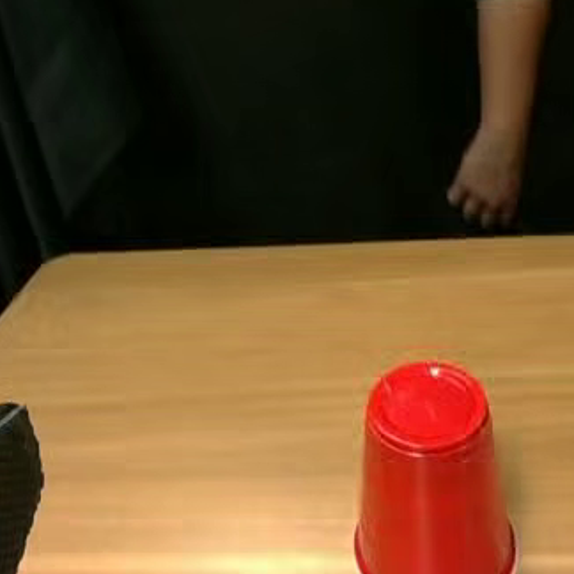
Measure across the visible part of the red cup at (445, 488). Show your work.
Actual size ≈ 7.3 cm
Edge pixels: (362, 505), (497, 479)
Size in pixels = √((497 − 362)² + (505 − 479)²) = 137 px
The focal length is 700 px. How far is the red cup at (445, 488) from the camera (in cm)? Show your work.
Distance = focal length × actual size ÷ size in pixels = 700 × 7.3 ÷ 137 = 37.3 cm
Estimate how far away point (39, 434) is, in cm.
50.6
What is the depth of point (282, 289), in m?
0.641
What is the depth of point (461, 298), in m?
0.610
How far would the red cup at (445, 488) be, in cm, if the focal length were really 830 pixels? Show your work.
Distance = focal length × actual size ÷ size in pixels = 830 × 7.3 ÷ 137 = 44.2 cm
